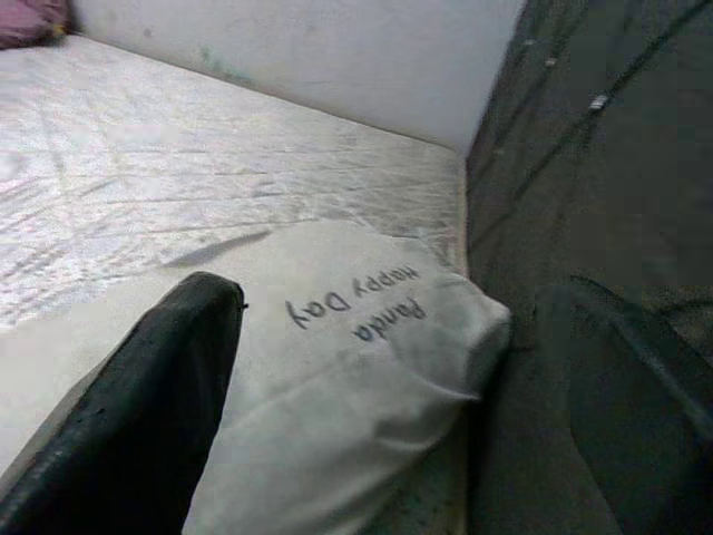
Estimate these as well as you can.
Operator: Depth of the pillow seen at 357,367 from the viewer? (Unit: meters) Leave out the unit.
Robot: 0.356
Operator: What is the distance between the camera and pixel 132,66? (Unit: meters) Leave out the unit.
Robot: 1.259
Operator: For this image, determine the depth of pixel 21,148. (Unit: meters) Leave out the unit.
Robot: 0.794
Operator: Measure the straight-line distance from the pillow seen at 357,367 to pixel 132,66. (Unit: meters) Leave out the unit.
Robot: 1.265
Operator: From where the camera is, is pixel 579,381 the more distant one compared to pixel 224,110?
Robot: Nope
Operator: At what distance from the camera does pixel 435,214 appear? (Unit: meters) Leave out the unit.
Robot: 0.952
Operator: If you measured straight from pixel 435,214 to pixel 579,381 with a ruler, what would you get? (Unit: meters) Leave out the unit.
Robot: 0.883
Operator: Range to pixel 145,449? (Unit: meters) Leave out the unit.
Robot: 0.062
